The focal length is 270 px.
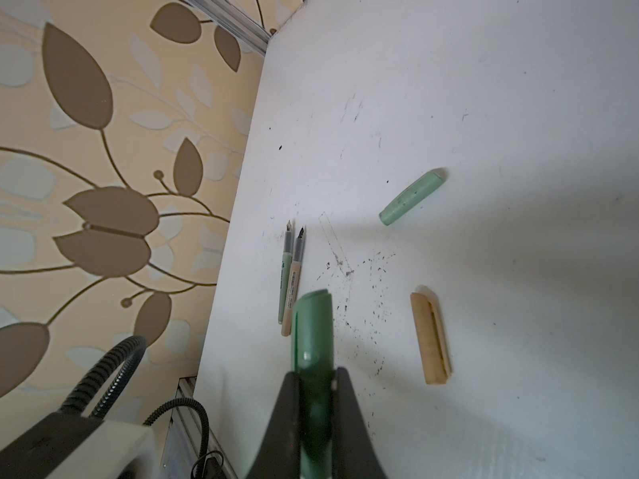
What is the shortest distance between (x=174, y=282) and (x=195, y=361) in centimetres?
17.1

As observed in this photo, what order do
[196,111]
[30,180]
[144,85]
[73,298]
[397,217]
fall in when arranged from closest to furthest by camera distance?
1. [397,217]
2. [30,180]
3. [73,298]
4. [144,85]
5. [196,111]

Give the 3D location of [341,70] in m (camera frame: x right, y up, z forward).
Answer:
(0.028, 0.208, 0.351)

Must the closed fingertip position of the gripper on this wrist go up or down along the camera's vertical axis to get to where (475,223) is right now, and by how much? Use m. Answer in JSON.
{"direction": "up", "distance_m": 0.060}

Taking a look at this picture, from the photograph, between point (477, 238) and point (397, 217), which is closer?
point (477, 238)

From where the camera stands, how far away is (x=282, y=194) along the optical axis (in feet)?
1.307

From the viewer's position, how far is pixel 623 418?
12.9 centimetres

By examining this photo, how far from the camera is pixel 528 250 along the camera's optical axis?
16.7cm

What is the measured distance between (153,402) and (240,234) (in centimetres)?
36.0

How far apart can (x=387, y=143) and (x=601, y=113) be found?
0.146m

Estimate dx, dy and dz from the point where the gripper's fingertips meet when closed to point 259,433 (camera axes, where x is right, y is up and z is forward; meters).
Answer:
(-0.070, -0.168, 0.228)

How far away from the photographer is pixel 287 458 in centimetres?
6.3

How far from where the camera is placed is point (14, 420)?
39.8 cm

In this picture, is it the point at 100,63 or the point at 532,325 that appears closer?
the point at 532,325

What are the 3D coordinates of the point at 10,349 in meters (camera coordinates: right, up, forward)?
(-0.463, -0.154, 0.390)

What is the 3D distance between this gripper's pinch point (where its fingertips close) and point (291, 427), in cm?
2.6

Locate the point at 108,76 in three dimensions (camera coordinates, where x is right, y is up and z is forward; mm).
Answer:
(-366, 262, 447)

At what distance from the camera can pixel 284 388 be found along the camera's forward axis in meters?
0.086

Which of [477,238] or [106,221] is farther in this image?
[106,221]

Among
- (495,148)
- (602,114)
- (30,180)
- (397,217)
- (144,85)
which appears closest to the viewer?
(602,114)

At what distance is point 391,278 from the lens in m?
0.232

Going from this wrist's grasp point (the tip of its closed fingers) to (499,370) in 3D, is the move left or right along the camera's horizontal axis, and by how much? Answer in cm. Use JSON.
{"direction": "right", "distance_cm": 11.0}

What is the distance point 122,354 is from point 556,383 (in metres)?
0.232

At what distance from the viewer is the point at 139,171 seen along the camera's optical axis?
484 mm

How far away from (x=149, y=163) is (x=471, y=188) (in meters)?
0.532

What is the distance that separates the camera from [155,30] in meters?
0.490

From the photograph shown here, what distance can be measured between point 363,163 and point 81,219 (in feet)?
1.541
